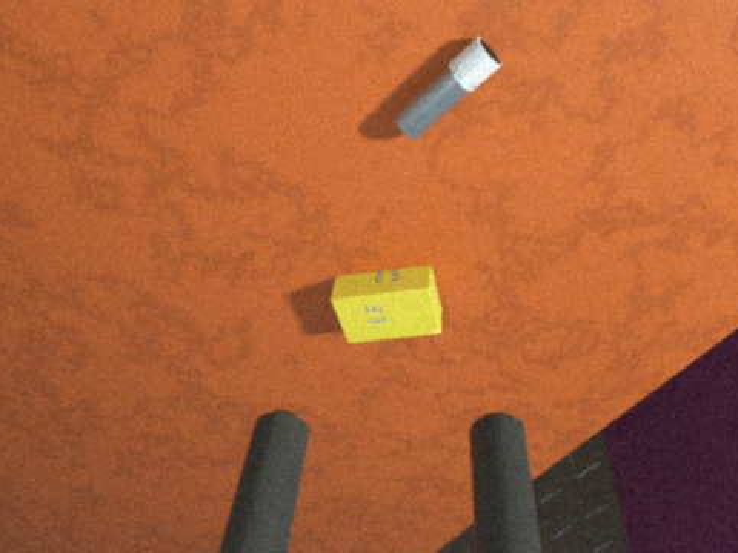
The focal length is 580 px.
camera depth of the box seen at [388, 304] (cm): 45.1
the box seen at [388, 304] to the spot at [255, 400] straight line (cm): 22.5
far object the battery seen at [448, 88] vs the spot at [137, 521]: spot at [137, 521]
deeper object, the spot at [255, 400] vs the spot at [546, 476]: spot at [546, 476]
